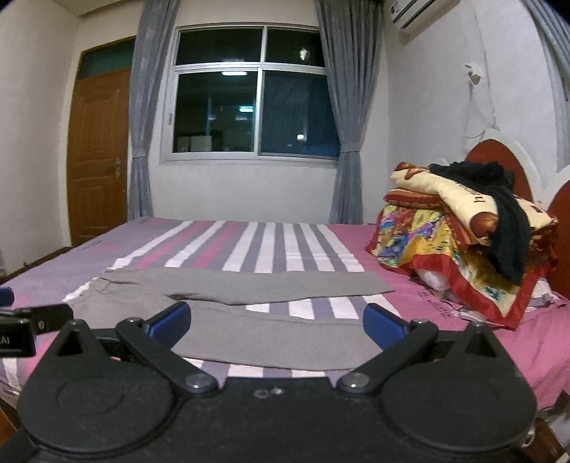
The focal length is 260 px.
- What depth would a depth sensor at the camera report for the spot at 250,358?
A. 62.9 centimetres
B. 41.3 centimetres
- B
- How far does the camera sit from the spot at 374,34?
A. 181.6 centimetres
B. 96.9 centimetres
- A
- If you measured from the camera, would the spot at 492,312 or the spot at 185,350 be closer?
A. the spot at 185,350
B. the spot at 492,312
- A
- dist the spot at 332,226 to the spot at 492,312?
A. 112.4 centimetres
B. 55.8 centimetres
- A
